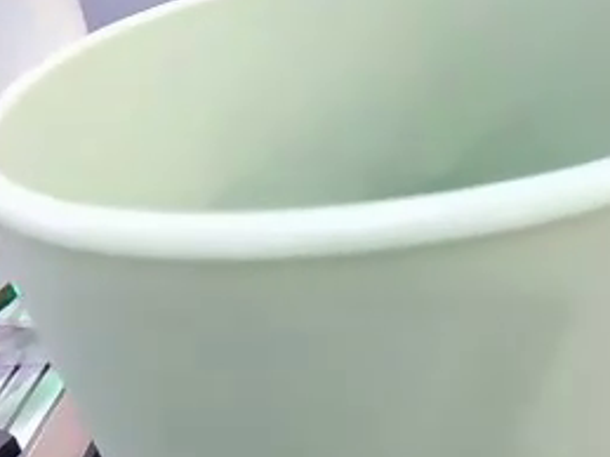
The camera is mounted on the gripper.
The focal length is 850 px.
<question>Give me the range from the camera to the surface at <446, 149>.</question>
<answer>11.6 cm</answer>
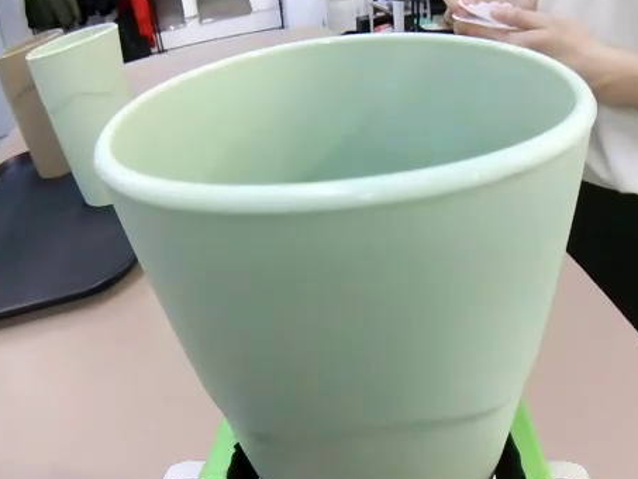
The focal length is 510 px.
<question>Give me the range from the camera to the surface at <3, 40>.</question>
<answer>306.6 cm</answer>
